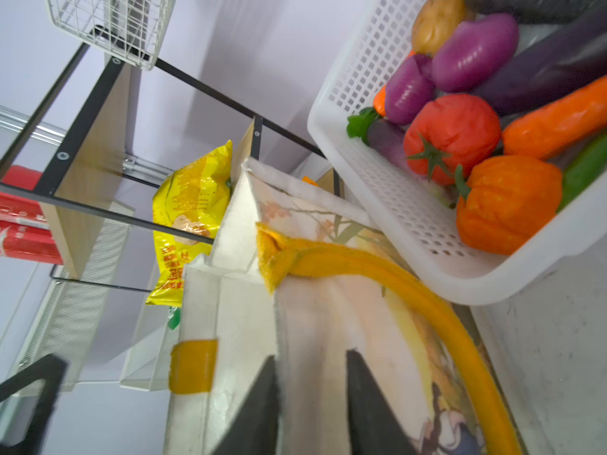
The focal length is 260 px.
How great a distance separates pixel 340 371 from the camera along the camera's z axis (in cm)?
9.5

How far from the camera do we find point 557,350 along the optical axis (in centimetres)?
18.0

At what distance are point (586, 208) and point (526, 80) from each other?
0.14 metres

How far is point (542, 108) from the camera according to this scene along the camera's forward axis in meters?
0.18

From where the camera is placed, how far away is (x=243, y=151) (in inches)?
15.27

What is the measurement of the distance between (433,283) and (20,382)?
11.05 inches

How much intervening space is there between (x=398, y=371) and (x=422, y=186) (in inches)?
8.48

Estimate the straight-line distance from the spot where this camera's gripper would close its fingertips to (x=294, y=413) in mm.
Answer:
20

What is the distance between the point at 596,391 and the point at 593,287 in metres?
0.06

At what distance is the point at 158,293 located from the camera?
1.269ft

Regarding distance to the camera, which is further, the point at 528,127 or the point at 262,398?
the point at 528,127

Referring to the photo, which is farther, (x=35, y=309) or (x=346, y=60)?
(x=35, y=309)

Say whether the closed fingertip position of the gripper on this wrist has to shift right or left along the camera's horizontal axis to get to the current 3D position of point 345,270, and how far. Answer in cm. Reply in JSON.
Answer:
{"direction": "right", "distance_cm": 1.9}

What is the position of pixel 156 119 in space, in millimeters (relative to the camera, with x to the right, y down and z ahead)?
(-331, -229, 582)

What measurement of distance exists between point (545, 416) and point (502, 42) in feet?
0.92

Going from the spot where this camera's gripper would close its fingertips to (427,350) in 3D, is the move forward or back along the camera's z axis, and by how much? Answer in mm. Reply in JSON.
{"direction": "forward", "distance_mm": 43}

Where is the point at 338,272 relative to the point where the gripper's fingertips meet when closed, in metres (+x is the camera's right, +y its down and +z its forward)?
(0.015, -0.028, 0.029)

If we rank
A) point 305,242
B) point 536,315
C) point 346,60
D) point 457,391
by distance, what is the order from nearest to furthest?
1. point 305,242
2. point 457,391
3. point 536,315
4. point 346,60

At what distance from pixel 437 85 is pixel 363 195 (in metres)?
0.14

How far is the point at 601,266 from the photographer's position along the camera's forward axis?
0.558 ft

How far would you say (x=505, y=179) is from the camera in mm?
170

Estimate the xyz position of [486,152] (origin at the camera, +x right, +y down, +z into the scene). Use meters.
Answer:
(0.156, -0.059, 0.210)

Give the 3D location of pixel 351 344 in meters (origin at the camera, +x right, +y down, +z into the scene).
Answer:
(0.020, 0.045, 0.106)

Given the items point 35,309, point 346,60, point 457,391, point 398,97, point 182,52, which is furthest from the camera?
point 35,309

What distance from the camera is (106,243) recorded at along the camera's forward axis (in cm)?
52.8

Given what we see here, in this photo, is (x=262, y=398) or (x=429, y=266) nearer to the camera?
(x=262, y=398)

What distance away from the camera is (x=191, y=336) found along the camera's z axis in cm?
22.5
